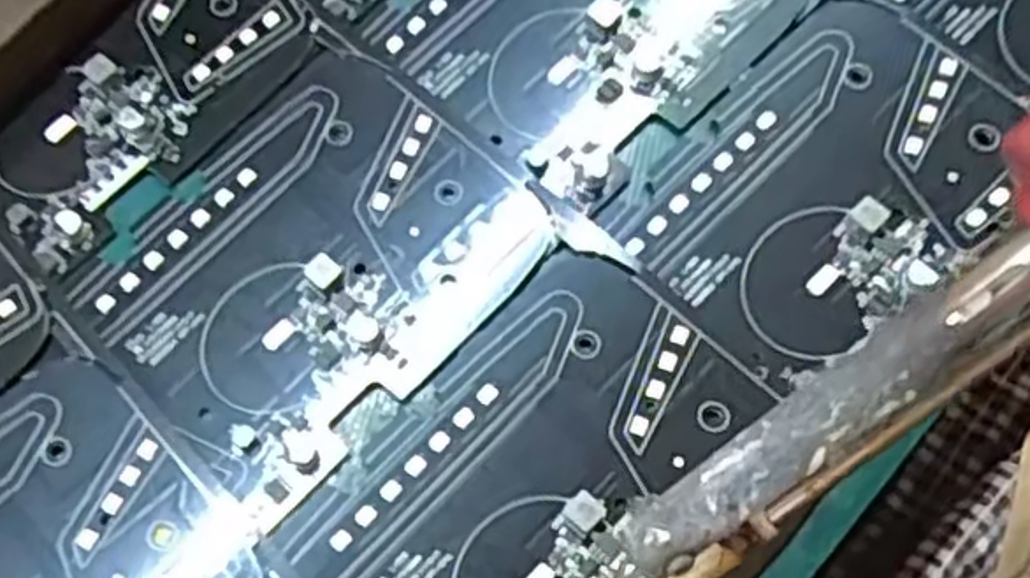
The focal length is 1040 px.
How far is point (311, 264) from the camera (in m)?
0.239
